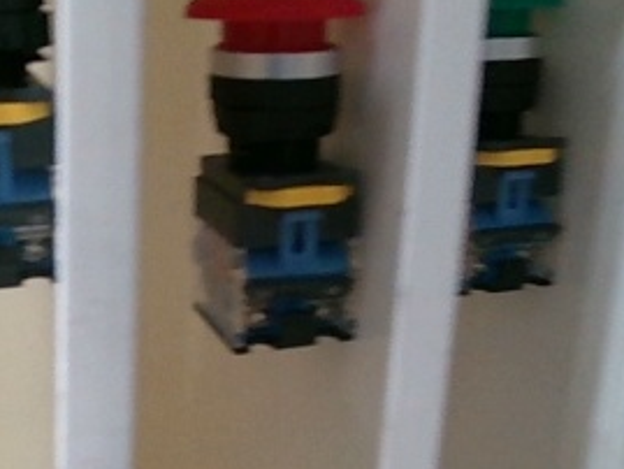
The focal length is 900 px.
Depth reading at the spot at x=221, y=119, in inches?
7.6 in.
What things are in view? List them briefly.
Push-button switches, white dividers
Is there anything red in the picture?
Yes, at the top.
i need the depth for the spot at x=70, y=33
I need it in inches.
5.0 in.
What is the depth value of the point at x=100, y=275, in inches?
5.4 in.
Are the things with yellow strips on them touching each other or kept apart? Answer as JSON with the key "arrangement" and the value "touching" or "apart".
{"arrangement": "apart"}
